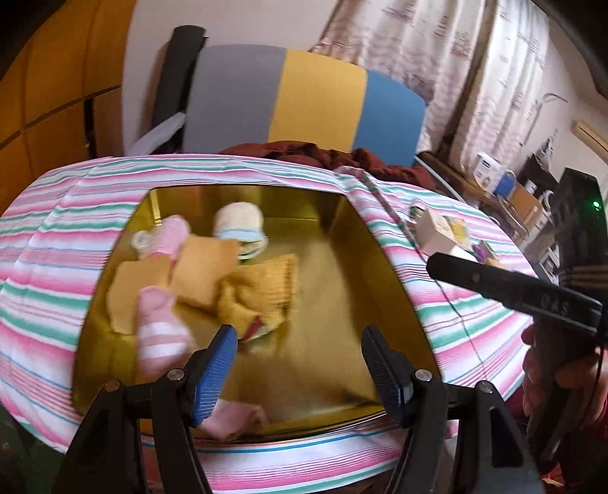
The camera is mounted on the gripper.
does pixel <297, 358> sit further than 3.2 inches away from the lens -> yes
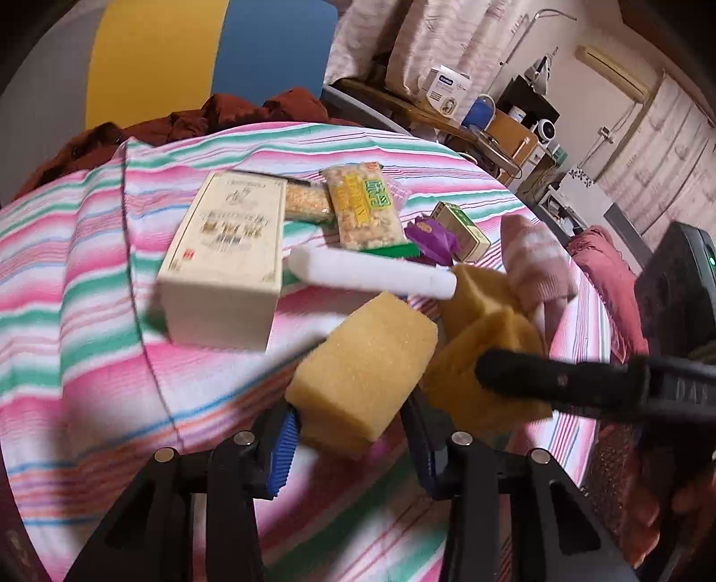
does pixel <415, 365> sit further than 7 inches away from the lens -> no
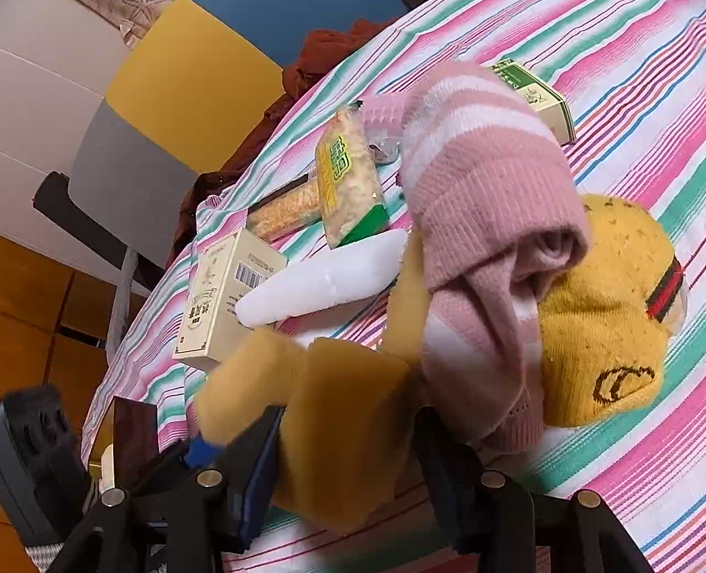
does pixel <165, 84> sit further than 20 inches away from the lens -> yes
